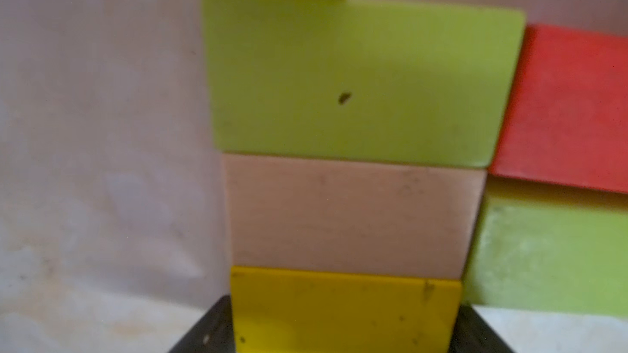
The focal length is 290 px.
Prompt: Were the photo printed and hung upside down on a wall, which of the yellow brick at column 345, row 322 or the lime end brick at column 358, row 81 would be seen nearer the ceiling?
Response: the yellow brick

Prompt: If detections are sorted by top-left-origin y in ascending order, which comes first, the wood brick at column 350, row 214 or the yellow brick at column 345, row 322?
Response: the wood brick

